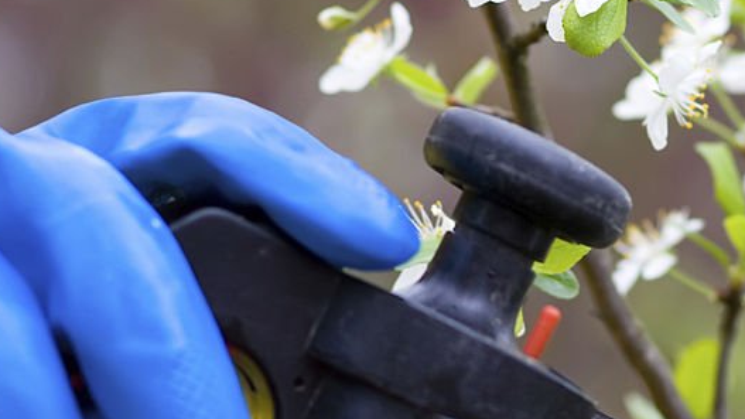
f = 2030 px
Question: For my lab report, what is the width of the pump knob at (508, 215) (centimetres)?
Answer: About 4 cm

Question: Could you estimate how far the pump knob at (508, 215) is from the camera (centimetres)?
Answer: About 36 cm

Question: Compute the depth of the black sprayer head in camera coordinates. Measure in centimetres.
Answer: About 35 cm

